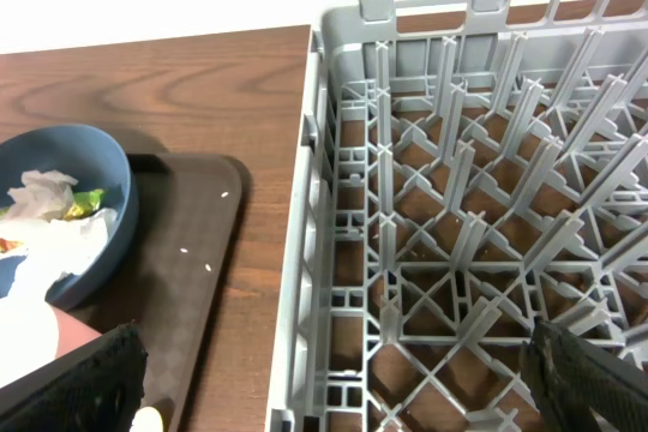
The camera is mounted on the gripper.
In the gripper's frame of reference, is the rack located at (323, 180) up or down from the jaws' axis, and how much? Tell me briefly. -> It's 29 mm down in the gripper's frame.
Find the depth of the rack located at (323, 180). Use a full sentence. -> The distance from the camera to the rack located at (323, 180) is 297 mm.
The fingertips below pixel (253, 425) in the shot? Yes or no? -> No.
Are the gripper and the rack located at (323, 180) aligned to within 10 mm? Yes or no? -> no
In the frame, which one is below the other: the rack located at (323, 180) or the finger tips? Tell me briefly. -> In the frame, the finger tips are below the rack located at (323, 180).
